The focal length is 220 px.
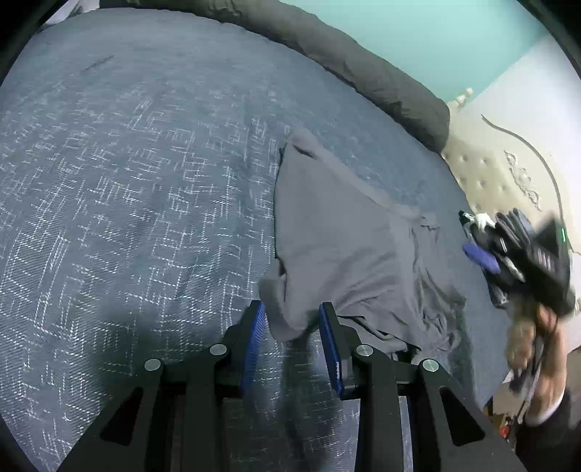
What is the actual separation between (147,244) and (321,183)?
0.169 meters

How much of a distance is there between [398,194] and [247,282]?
350mm

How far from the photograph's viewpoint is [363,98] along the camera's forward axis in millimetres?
720

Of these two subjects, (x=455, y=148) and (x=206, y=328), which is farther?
(x=455, y=148)

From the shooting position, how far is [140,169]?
0.118 m

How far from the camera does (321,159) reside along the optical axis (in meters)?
0.241

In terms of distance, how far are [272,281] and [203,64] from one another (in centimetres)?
33.3

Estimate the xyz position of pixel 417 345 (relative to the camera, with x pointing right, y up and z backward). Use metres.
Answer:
(0.127, -0.097, -0.188)

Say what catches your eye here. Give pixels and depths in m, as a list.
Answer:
- dark grey rolled blanket (363, 68): 0.659 m
- grey soft-knit garment (349, 247): 0.196 m

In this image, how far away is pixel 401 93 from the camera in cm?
74.6

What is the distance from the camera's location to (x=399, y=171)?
454 millimetres

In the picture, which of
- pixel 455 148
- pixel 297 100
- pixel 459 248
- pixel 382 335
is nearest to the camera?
pixel 382 335

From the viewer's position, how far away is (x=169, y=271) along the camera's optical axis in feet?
0.355

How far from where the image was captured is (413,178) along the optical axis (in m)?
0.508

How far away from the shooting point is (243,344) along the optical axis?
0.254ft

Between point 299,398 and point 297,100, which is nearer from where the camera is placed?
point 299,398

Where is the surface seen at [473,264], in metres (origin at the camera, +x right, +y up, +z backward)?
(0.548, -0.048, -0.518)

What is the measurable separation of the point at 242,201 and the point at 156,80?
0.645ft
